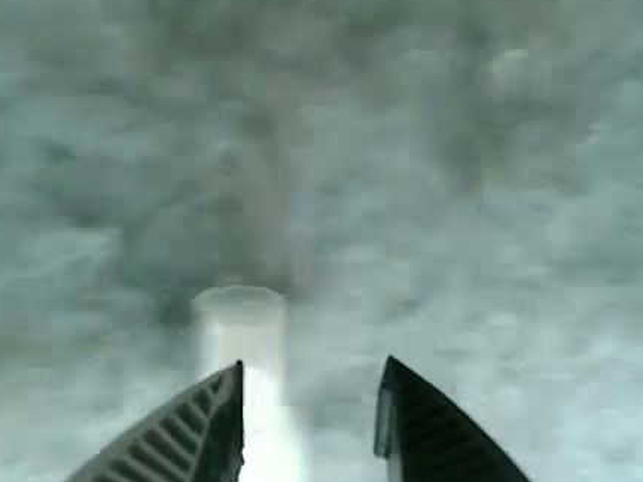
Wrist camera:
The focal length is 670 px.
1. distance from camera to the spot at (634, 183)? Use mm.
About 163 mm.
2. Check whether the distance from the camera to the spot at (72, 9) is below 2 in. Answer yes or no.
no
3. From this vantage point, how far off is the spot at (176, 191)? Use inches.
Maybe 4.7 in.
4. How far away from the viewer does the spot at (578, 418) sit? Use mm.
It's roughly 185 mm from the lens.
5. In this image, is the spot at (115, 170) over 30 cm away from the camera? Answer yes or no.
no
